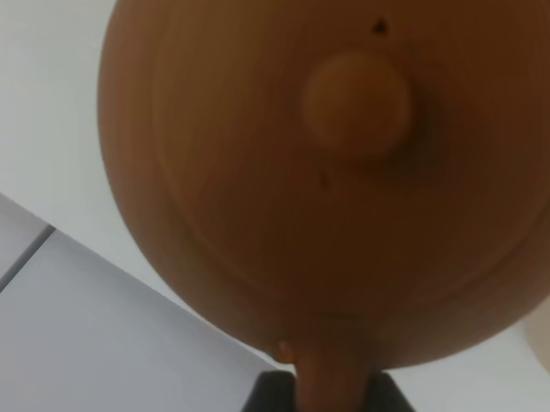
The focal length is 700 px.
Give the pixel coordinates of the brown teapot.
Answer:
(366,135)

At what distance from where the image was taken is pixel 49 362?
1.039ft

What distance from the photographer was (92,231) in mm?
318

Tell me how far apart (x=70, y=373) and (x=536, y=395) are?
0.200 metres

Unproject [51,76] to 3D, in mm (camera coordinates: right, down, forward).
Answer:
(-81, -47, 259)

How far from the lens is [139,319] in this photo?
0.335 m

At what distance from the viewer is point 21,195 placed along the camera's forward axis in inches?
12.32

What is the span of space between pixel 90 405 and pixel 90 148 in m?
0.118

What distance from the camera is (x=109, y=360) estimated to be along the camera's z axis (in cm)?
32.5

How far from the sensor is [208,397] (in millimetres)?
338

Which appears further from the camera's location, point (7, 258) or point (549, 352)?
point (7, 258)

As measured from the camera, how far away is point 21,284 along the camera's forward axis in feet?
1.057

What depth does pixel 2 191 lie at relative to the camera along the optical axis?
0.314 m

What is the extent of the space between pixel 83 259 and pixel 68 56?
0.115 m

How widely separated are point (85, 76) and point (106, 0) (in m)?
0.037

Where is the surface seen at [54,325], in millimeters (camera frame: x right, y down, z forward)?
(-99, 54, 321)
